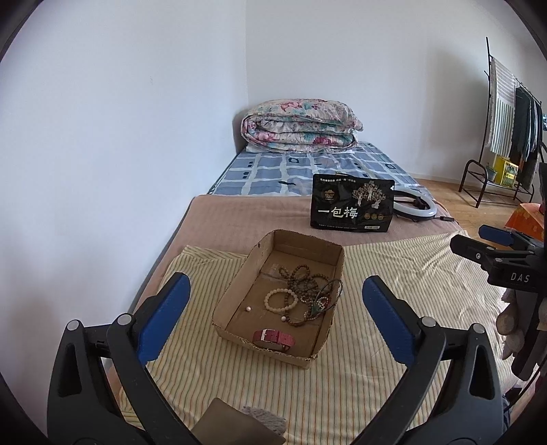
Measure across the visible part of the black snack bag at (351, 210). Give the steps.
Actual span: about 15.0 cm
Opposite edges: (350, 231), (354, 176)
Apparent span = sqrt((354 - 350)^2 + (231 - 176)^2) = 55 px
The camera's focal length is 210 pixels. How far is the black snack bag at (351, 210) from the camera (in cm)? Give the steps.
Depth = focal length * actual span / apparent span = 210 * 15.0 / 55 = 57.3 cm
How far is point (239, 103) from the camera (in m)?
1.271
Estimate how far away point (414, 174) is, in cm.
174.6
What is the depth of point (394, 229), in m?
0.568
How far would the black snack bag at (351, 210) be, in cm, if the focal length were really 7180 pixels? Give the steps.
Depth = focal length * actual span / apparent span = 7180 * 15.0 / 55 = 1958.2 cm
